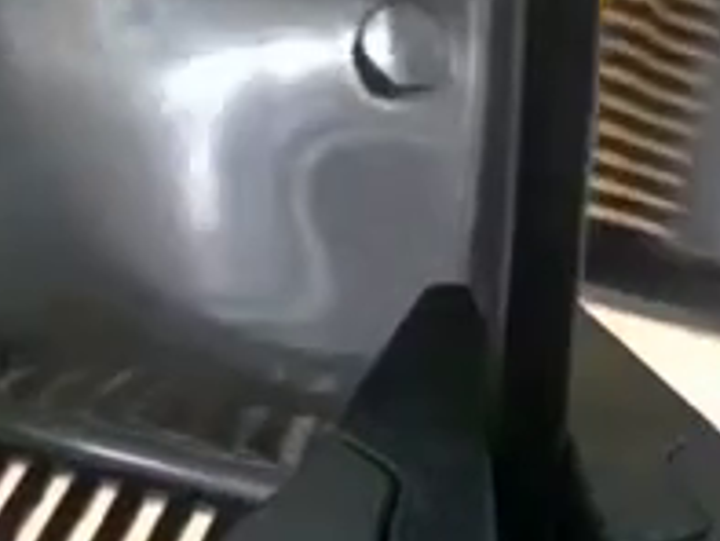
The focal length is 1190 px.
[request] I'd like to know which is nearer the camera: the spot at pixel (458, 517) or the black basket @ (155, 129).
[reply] spot at pixel (458, 517)
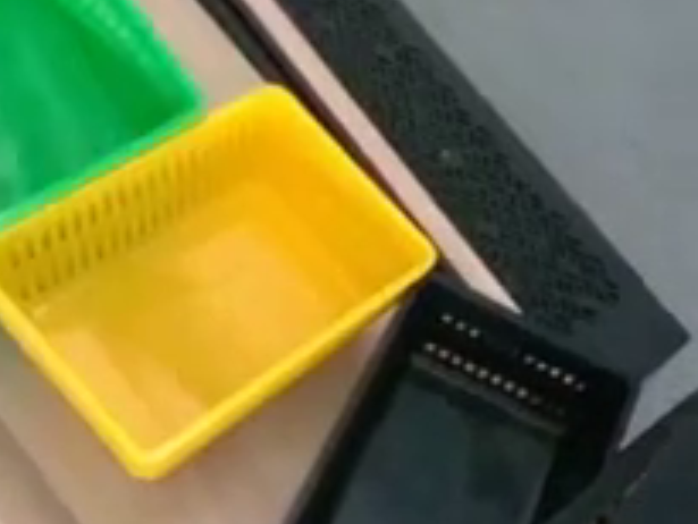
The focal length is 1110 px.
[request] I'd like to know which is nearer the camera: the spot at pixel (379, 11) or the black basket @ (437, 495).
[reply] black basket @ (437, 495)
